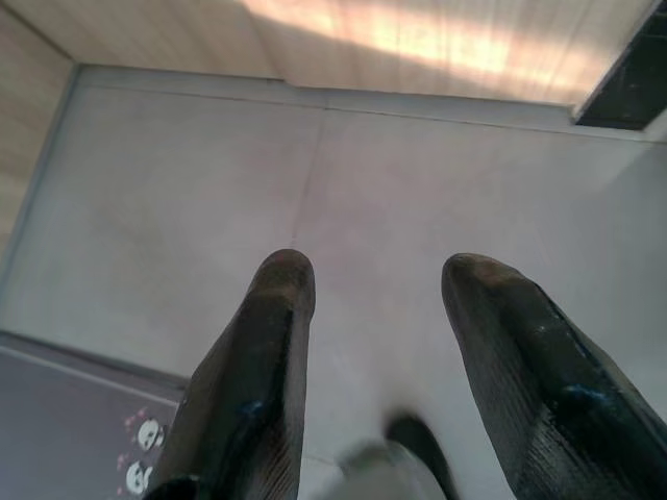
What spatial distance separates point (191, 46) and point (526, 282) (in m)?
0.782

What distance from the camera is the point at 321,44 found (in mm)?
614

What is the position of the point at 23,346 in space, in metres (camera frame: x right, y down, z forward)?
(-0.593, 0.200, 0.804)

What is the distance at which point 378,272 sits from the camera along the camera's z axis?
0.673 meters

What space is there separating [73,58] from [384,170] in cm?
69.0

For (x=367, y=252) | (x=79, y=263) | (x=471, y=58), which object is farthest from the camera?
(x=79, y=263)

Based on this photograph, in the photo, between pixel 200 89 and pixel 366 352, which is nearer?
pixel 366 352

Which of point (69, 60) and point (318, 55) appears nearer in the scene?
point (318, 55)

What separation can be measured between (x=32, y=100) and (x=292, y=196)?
0.563 m

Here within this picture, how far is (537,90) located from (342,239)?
37.1 cm

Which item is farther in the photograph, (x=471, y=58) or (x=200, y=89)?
(x=200, y=89)

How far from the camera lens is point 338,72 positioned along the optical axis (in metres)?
0.683

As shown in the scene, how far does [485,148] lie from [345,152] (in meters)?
0.230

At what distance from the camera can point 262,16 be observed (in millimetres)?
579

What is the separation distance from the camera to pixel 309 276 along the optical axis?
98mm

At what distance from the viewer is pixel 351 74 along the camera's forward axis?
68.1 centimetres

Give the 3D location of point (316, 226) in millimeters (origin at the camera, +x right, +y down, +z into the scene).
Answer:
(-28, -27, 716)

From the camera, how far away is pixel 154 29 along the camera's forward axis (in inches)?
27.28

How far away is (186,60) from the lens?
78.3 centimetres

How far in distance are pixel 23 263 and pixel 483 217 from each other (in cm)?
89.2

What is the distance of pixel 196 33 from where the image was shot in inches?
26.45

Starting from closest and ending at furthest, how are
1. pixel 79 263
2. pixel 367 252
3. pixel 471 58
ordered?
pixel 471 58 < pixel 367 252 < pixel 79 263

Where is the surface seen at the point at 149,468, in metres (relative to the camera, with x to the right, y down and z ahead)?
(-0.291, 0.360, 0.665)
